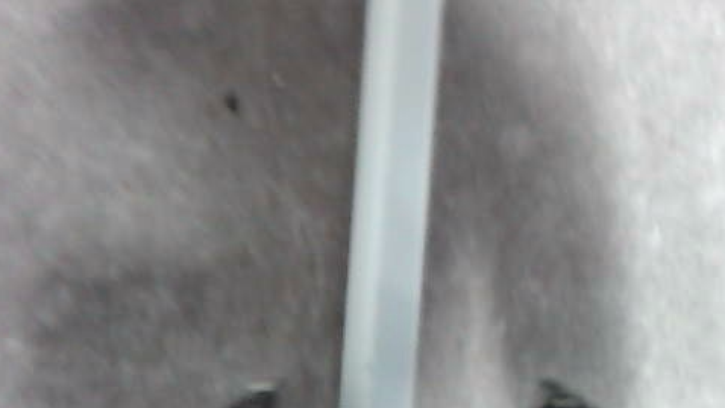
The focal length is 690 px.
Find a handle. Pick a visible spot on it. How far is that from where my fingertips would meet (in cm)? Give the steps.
Where the fingertips would meet: at (408, 405), depth ≈ 13.3 cm
Handle: at (390, 235), depth ≈ 15.0 cm
Ahead = object depth - fingertip depth = 15.0 - 13.3 = 1.7 cm
Right of the fingertips ≈ -0.4 cm
Down from the fingertips ≈ -3.4 cm
Straight-line distance = √(ahead² + right² + down²) = √(1.7² + (-0.4)² + (-3.4)²) = 3.8 cm
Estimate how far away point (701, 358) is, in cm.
16.7
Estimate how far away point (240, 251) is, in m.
0.15
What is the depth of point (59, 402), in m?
0.14
